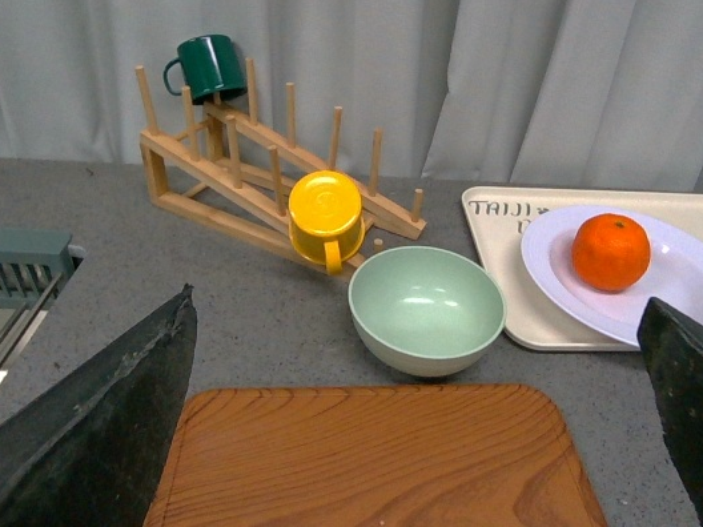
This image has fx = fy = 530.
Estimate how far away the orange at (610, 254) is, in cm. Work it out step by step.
Actual size ~ 7.9 cm
Edges: (595, 288), (627, 217)
Size in the image = sqrt((627 - 595)**2 + (288 - 217)**2) = 78 px
Distance from the camera = focal length * actual size / size in the image = 530 * 7.9 / 78 = 53.7 cm
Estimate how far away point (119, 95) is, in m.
0.69
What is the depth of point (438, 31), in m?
0.65
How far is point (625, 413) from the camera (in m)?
0.44
